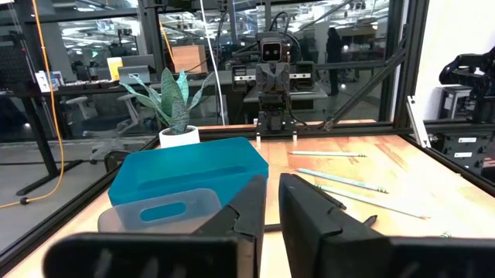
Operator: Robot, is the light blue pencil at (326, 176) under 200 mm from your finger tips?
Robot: no
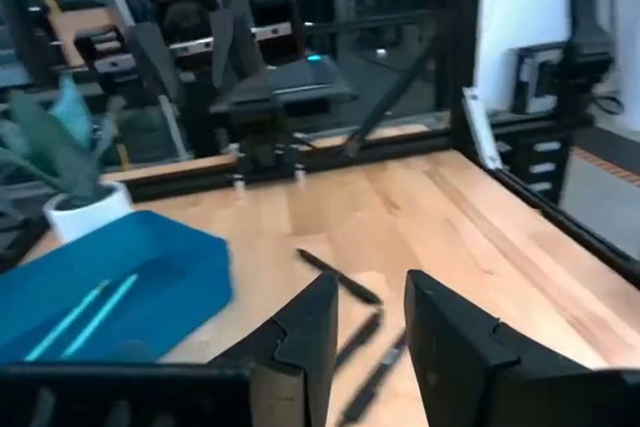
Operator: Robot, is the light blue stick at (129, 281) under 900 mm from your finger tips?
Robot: yes
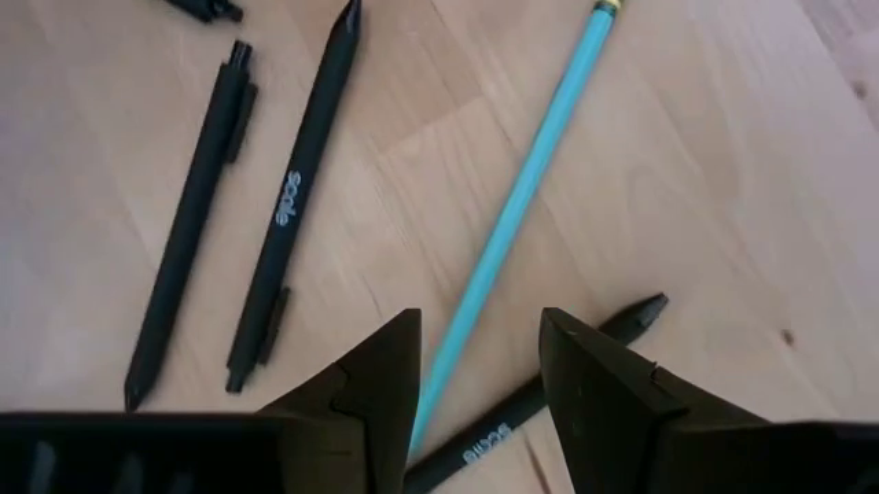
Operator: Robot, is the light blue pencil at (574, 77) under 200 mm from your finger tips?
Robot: yes
